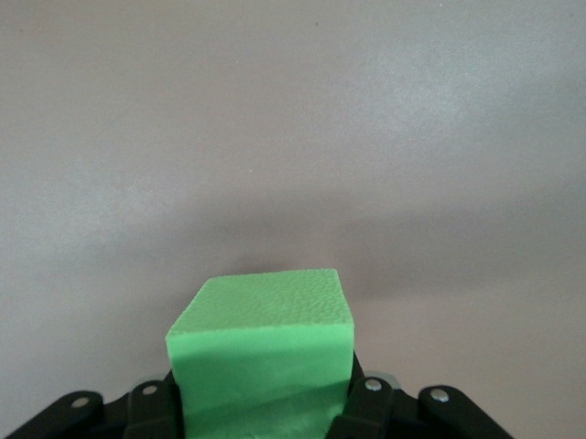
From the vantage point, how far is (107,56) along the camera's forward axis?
26.2 centimetres

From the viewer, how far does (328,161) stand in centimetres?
25.9

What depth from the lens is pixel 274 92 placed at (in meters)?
0.255

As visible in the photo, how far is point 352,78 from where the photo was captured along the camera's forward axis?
0.816 feet

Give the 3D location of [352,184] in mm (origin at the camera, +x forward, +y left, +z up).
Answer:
(260, -42, 27)

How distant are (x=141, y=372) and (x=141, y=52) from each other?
0.849 feet

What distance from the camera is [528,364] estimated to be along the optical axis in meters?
0.270

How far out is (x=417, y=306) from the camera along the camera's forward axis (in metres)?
0.271

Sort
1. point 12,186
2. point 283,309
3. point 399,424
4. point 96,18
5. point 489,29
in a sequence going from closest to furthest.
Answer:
1. point 399,424
2. point 283,309
3. point 489,29
4. point 96,18
5. point 12,186

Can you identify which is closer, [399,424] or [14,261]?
[399,424]

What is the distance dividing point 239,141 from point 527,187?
0.689ft

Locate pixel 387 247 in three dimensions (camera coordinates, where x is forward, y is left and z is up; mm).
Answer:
(265, -69, -20)

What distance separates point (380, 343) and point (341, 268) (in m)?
0.068

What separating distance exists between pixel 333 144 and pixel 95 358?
0.270 meters

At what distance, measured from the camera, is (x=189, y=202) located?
274 millimetres

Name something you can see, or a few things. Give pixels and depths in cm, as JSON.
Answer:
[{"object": "green block", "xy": [261, 342], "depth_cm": 10.9}]

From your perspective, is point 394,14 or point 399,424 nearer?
point 399,424

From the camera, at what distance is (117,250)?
0.937ft
